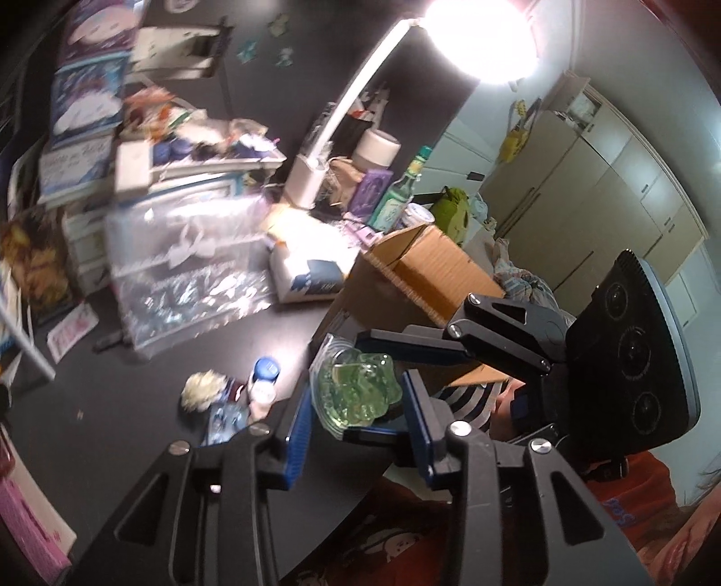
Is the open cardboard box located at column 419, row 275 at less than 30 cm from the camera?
No.
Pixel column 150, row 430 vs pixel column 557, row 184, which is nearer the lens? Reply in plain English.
Looking at pixel column 150, row 430 and pixel column 557, row 184, what sits nearer the lens is pixel column 150, row 430.
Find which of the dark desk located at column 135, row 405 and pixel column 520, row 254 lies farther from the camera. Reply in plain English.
As for the dark desk located at column 135, row 405 and pixel column 520, row 254, the farther away is pixel column 520, row 254.
